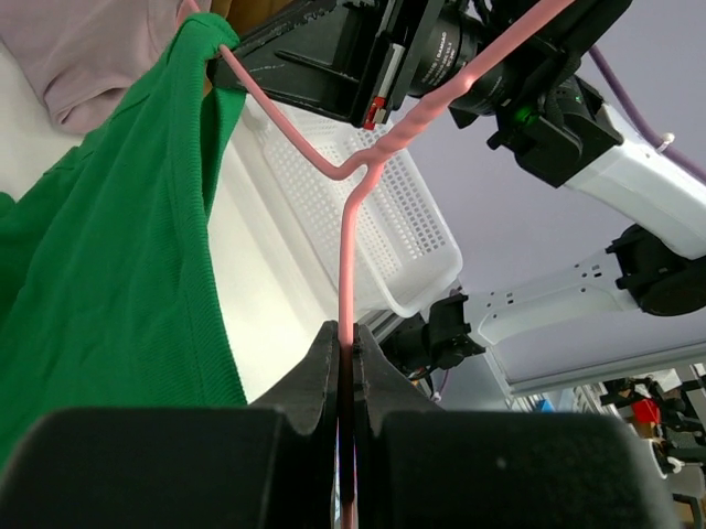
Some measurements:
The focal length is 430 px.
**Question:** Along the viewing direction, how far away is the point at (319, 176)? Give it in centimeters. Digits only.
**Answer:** 56.7

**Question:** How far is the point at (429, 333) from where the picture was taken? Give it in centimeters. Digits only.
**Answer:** 62.0

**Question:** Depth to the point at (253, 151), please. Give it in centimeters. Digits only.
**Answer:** 61.8

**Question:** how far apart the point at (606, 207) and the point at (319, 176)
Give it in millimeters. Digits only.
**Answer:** 530

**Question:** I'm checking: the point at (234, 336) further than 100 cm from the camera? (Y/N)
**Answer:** N

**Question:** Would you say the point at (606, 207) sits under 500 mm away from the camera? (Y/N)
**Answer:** N

